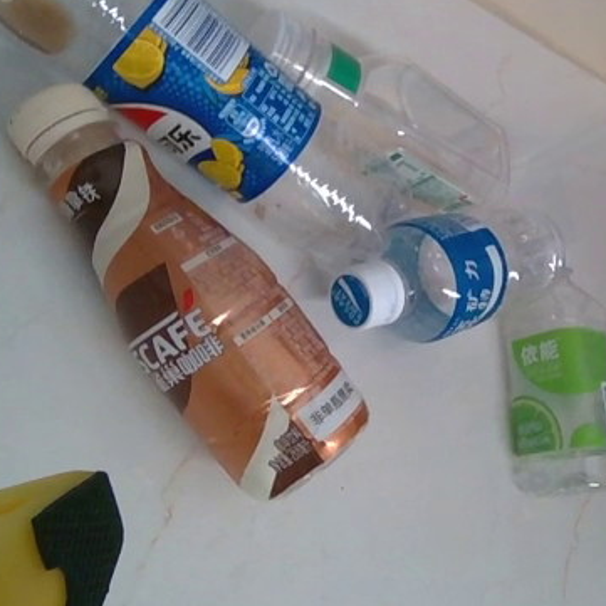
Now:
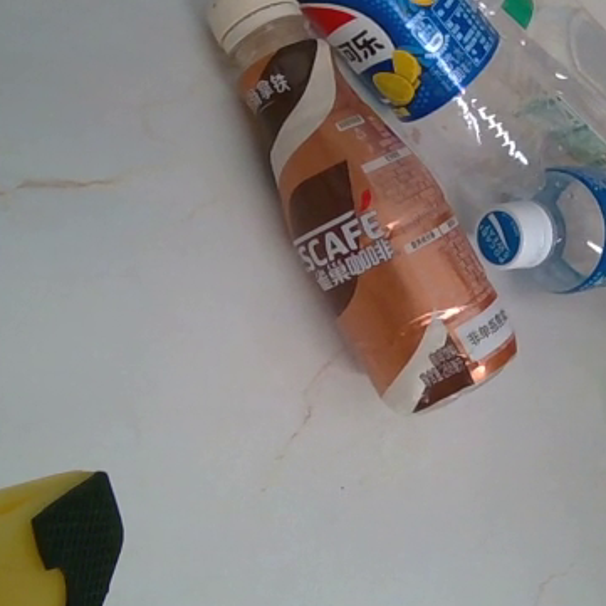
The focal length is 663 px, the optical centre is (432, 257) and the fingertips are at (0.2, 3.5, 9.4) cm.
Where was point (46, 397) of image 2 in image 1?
out of view
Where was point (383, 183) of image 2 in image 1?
[205, 280]
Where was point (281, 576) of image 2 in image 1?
out of view
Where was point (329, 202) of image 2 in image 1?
[157, 302]
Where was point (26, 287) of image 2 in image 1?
out of view
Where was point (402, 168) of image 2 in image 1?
[224, 261]
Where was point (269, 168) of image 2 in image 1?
[94, 274]
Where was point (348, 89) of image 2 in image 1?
[165, 187]
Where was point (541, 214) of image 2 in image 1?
[389, 271]
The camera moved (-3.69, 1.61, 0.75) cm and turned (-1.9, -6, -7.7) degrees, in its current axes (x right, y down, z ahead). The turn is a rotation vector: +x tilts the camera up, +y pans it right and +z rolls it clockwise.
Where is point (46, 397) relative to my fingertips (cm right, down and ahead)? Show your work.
In image 1: out of view, so can't triangulate
Depth by eye ≈ 18.8 cm
Right of the camera ≈ -11.1 cm
Down from the camera ≈ 4.0 cm
Offset = (right, down, depth) − fingertips = (-11.1, 4.0, 18.8) − (0.2, 3.5, 9.4) = (-11.3, 0.5, 9.4) cm
Would closing now pinch that exact spot? no
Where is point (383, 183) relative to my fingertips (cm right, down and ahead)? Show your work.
In image 1: (205, 280)
Lens distortion: small
With the camera's turn undone = (205, 280) rotated by (1.9, 6, 7.7) degrees = (280, 233)
Disparity in x = 280 − 383 = -103 px
Pixels from centre = 280 − 432 = -152 px
Depth = (focal length × move right − pixels from centre × move ahead) ÷ disparity = (663 × (-3.69) − (-152) × 0.75) ÷ (-103) = (-2446.47 − (-114)) ÷ (-103) = -2332.47 ÷ (-103) = 22.6 cm
Right of the camera = (x − centre x) × depth ÷ focal length = (383 − 432) × 22.6 ÷ 663 = -1.7 cm
Down from the camera = (y − centre y) × depth ÷ focal length = (183 − 257) × 22.6 ÷ 663 = -2.5 cm
Offset = (right, down, depth) − fingertips = (-1.7, -2.5, 22.6) − (0.2, 3.5, 9.4) = (-1.9, -6.0, 13.2) cm
Would closing now pinch that exact spot? no
